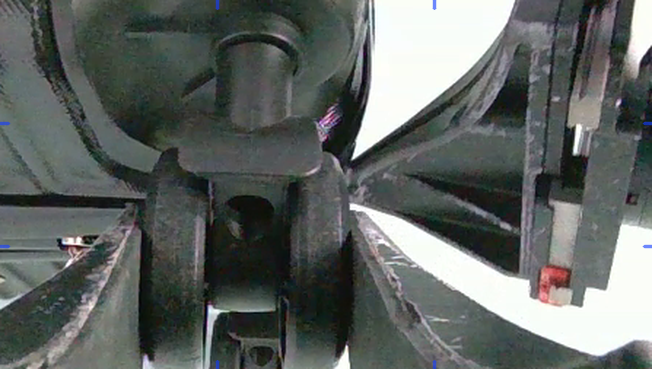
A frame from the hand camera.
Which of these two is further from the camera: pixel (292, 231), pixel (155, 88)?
It would be pixel (155, 88).
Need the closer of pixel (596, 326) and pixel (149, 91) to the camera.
Pixel (149, 91) is the nearer one.
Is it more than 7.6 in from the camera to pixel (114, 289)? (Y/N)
N
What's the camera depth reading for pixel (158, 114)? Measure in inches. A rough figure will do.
I'd say 6 in.
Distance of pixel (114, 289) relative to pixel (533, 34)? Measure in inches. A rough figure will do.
About 5 in.
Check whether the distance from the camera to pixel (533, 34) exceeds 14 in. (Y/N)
N
